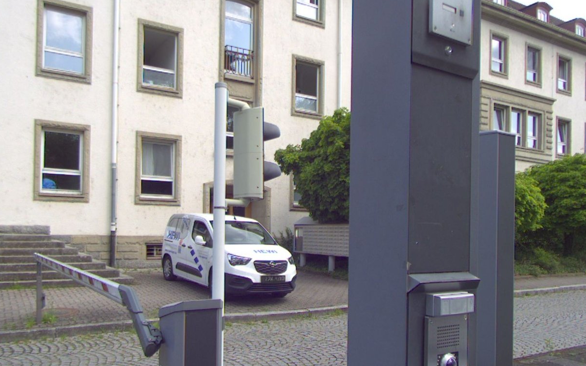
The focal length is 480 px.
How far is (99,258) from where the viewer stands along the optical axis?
11.7 meters

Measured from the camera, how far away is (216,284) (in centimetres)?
980

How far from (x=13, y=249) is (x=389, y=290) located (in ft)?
30.1

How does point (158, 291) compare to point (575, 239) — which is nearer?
point (158, 291)

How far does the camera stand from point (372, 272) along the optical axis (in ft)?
47.2

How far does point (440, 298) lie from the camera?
39.4ft

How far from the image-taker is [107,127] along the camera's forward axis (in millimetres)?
14515

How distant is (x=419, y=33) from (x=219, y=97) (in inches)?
75.8

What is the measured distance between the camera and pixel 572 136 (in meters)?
29.6

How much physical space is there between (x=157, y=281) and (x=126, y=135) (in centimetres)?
551

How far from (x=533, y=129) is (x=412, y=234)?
40.3 feet

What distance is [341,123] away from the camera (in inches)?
56.6

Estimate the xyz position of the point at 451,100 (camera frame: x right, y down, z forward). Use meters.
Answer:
(0.44, -0.22, 1.40)

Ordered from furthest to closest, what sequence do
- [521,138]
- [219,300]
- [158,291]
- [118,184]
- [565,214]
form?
[521,138] → [565,214] → [118,184] → [158,291] → [219,300]

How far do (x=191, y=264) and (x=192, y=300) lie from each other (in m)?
1.40

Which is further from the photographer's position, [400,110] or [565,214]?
[565,214]

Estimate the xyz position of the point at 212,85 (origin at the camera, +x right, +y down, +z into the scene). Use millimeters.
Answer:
(-510, -582, 3003)

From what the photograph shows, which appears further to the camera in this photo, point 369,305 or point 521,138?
point 521,138

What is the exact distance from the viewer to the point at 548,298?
11.4 meters

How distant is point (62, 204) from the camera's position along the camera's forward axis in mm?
13653

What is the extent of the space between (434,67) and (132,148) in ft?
48.2

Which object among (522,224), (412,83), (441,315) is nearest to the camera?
(412,83)

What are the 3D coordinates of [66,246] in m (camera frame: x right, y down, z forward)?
(-5.67, 1.52, 11.44)
